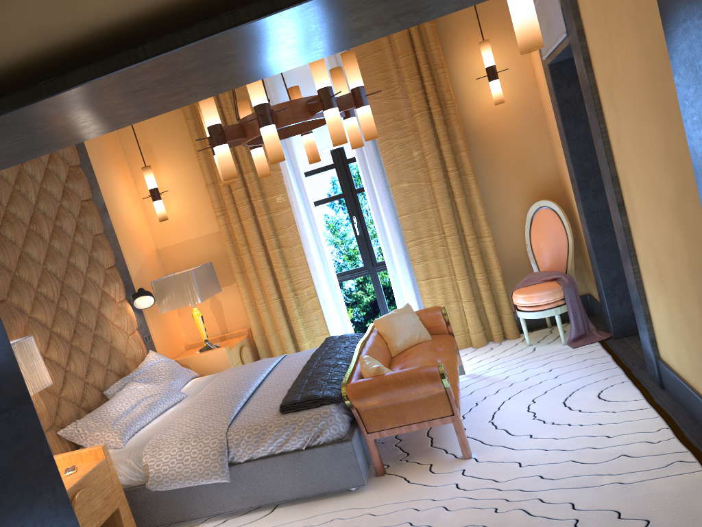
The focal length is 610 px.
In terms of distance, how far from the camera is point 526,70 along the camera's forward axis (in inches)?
207

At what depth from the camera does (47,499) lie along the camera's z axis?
7.50ft

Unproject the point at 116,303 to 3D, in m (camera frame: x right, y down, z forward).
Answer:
(-1.95, 0.23, 5.06)

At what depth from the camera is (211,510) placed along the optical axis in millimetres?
3681

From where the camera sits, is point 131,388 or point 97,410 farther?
point 131,388

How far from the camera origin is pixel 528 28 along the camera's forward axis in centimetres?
217

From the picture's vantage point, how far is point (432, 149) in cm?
528

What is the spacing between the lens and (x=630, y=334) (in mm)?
4732

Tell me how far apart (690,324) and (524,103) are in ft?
9.61

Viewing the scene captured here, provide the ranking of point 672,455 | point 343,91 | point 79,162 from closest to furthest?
point 672,455, point 343,91, point 79,162

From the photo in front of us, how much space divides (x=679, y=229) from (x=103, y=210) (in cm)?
444

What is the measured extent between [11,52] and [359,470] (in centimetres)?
278

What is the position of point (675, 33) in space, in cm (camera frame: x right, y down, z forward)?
(91, -68, 170)

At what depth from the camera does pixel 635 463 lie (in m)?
3.00

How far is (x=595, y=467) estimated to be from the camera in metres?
3.07

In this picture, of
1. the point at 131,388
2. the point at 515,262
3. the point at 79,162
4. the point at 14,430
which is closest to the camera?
the point at 14,430

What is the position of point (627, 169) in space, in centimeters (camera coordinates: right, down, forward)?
(151, -58, 331)

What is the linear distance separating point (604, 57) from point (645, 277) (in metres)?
1.27

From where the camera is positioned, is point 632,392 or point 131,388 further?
point 131,388

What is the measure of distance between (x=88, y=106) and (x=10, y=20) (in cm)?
46

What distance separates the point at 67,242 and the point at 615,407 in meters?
4.00

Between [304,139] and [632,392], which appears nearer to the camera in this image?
[632,392]

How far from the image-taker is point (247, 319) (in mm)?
5867
